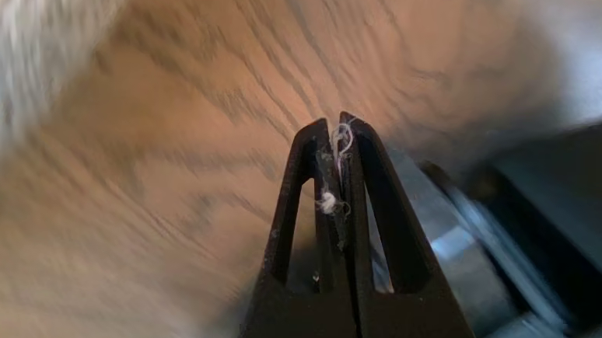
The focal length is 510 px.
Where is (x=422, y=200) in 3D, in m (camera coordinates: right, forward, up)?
(0.073, 0.309, -0.019)

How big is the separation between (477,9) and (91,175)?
244 millimetres

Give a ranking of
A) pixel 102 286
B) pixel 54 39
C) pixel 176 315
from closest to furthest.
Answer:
pixel 54 39
pixel 102 286
pixel 176 315

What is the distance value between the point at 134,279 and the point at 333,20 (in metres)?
0.227

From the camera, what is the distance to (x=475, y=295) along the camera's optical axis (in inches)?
11.54

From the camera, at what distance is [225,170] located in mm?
310

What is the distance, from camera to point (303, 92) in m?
0.289

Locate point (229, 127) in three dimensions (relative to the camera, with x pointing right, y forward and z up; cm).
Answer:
(-4.0, 28.0, 2.3)

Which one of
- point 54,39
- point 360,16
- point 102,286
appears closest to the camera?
point 54,39

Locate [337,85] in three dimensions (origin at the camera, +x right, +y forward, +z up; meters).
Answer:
(0.022, 0.300, 0.050)

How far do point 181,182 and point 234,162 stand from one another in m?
0.034

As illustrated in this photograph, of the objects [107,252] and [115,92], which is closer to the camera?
[115,92]

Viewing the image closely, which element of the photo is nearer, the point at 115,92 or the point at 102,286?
the point at 115,92

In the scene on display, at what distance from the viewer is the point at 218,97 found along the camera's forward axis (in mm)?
256

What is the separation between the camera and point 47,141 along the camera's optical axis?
221mm

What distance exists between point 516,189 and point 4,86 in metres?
0.322

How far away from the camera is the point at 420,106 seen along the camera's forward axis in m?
0.368

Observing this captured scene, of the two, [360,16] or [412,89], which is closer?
[360,16]

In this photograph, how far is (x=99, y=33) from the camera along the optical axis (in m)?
0.193

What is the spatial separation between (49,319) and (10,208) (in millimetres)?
133

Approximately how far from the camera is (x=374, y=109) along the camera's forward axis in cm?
34.3

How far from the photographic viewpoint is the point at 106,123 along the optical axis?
0.231 meters

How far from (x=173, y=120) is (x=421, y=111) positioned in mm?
195
